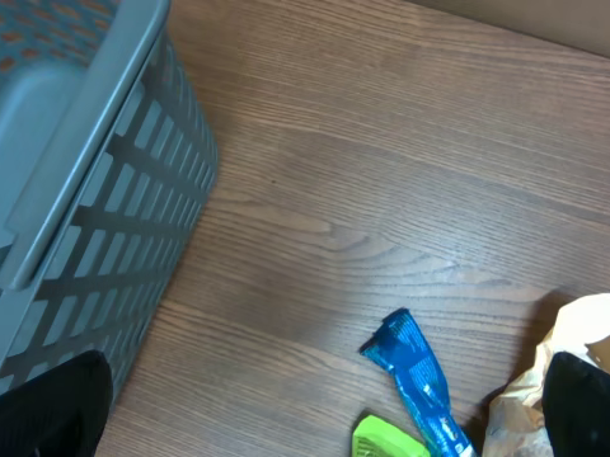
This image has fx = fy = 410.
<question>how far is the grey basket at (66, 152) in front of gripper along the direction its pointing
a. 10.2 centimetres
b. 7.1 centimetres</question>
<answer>b. 7.1 centimetres</answer>
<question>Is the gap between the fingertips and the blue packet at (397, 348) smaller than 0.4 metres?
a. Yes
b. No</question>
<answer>a. Yes</answer>
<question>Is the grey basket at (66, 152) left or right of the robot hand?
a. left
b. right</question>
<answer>a. left</answer>
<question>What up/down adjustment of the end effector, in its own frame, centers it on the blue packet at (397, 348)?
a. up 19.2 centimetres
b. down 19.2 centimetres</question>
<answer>b. down 19.2 centimetres</answer>
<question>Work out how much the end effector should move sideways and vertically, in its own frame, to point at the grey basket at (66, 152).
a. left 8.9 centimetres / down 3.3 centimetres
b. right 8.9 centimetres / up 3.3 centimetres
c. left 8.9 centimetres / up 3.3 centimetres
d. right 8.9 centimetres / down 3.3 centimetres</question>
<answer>c. left 8.9 centimetres / up 3.3 centimetres</answer>
